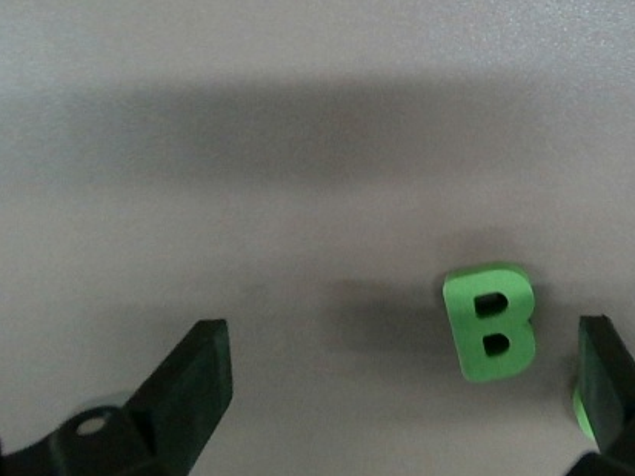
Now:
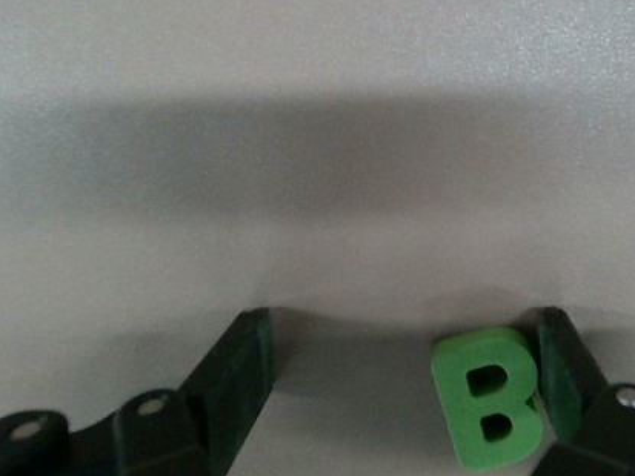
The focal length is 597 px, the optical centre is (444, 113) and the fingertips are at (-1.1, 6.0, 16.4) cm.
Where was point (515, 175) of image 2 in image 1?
[507, 131]
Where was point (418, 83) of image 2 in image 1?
[422, 52]
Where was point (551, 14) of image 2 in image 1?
out of view
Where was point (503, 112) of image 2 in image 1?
[495, 77]
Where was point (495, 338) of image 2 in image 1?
[498, 270]
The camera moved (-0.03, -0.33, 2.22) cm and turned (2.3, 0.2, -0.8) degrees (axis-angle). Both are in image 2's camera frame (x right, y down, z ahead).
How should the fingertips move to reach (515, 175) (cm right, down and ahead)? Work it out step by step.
Match in image 1: (507, 131)
Lens distortion: small
Corrected for the turn = (507, 131) rotated by (-2.3, -0.2, 0.8) degrees = (505, 156)
Disparity in y = 156 - 175 = -19 px
Pixels from centre = 156 - 113 = 43 px
Depth = (focal length * move down - pixels from centre * move ahead) / disparity = (597 * (-0.33) - 43 * 2.22) / (-19) = (-197.01 - 95.46) / (-19) = -292.47 / (-19) = 15.4 cm
Right of the camera = (x - centre x) * depth / focal length = (515 - 444) * 15.4 / 597 = 1.8 cm
Down from the camera = (y - centre y) * depth / focal length = (175 - 113) * 15.4 / 597 = 1.6 cm
Offset = (right, down, depth) - fingertips = (1.8, 1.6, 15.4) - (-1.1, 6.0, 16.4) = (2.9, -4.4, -1.0) cm
If I closed now, would that point be between the fingertips? no
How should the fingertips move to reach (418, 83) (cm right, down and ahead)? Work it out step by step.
Match in image 1: (422, 52)
Lens distortion: small
Corrected for the turn = (422, 52) rotated by (-2.3, -0.2, 0.8) degrees = (421, 76)
Disparity in y = 76 - 83 = -7 px, too small to triangulate
Estimated depth: about 14.8 cm
Right of the camera = (x - centre x) * depth / focal length = (418 - 444) * 14.8 / 597 = -0.6 cm
Down from the camera = (y - centre y) * depth / focal length = (83 - 113) * 14.8 / 597 = -0.7 cm
Offset = (right, down, depth) - fingertips = (-0.6, -0.7, 14.8) - (-1.1, 6.0, 16.4) = (0.5, -6.7, -1.6) cm
If I closed now, would that point be between the fingertips? no
